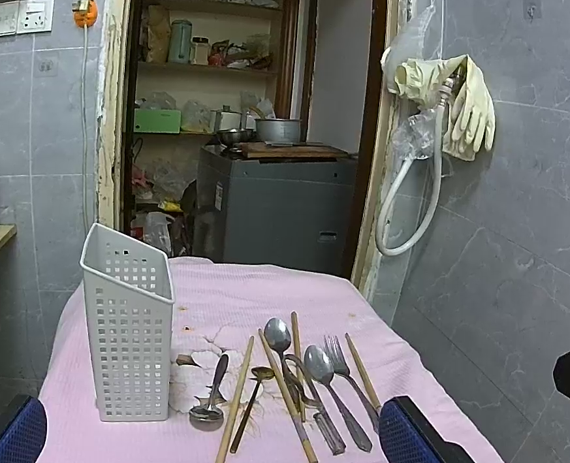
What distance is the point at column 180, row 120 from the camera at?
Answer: Approximately 1.93 meters
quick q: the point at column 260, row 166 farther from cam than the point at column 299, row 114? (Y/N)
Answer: N
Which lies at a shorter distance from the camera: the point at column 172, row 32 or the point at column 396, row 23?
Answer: The point at column 396, row 23
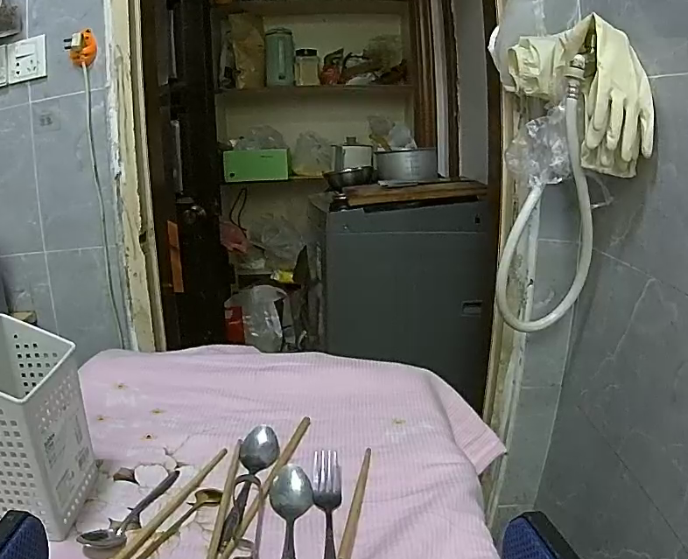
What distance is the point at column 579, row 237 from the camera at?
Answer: Approximately 0.94 meters
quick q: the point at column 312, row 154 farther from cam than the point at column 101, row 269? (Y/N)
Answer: Y
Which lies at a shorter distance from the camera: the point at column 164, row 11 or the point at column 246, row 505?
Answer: The point at column 246, row 505
